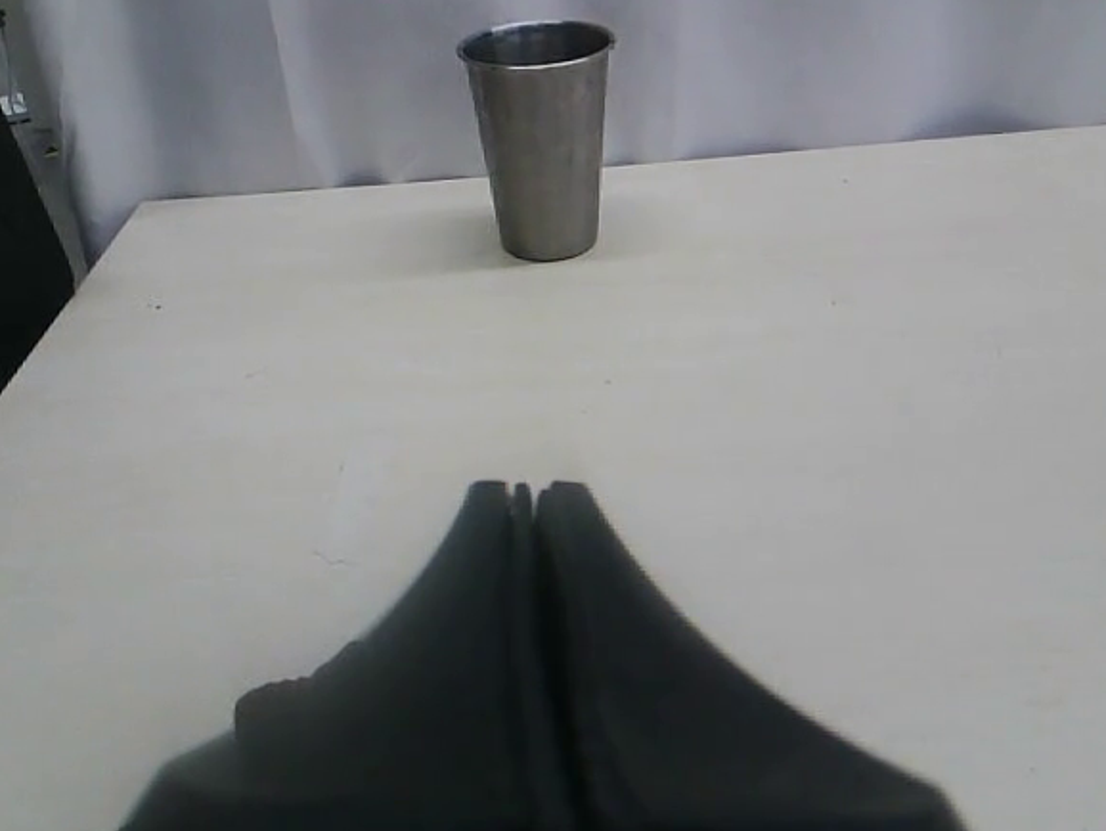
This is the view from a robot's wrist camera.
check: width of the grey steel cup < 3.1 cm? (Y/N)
N
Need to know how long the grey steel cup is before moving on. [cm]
13.9 cm
